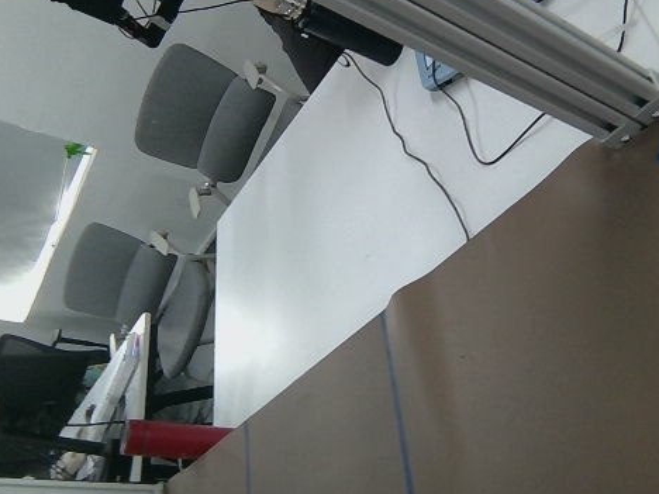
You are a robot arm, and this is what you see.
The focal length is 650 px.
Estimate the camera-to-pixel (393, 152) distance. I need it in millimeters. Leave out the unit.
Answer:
1074
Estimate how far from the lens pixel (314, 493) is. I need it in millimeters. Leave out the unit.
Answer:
857
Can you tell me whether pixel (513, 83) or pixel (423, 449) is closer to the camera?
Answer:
pixel (513, 83)
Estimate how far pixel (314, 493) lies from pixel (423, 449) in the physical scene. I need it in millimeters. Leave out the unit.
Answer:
231
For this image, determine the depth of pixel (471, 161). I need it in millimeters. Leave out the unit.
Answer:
890
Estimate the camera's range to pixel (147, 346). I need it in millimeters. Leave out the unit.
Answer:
2140
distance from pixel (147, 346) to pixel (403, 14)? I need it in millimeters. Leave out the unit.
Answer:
1897
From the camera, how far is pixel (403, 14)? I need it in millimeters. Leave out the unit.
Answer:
411
